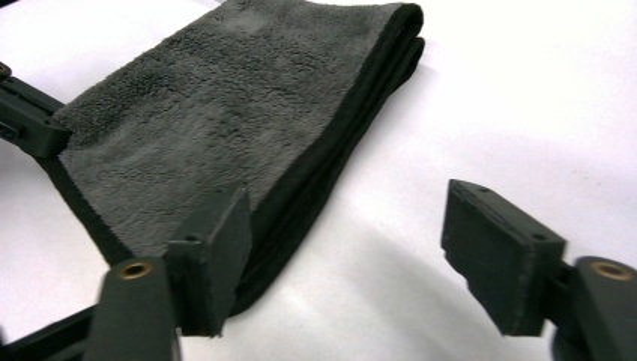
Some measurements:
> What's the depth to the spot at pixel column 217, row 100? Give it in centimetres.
18.8
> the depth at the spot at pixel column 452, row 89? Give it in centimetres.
19.0
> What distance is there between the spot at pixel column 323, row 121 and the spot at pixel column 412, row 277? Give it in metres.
0.086
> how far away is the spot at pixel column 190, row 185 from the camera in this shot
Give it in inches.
6.3
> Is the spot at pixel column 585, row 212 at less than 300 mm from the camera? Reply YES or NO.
YES.
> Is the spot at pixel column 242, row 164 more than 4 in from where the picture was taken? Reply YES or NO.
YES.
